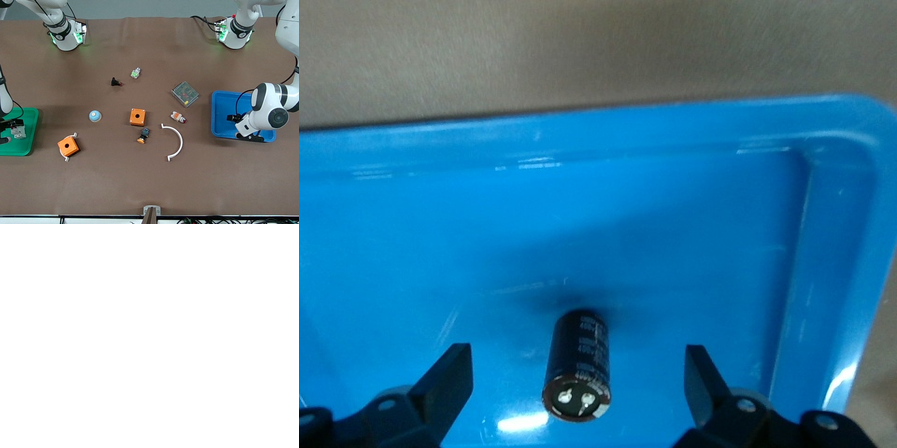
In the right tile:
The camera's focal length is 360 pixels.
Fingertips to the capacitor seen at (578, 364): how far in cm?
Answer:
Looks like 1.3 centimeters.
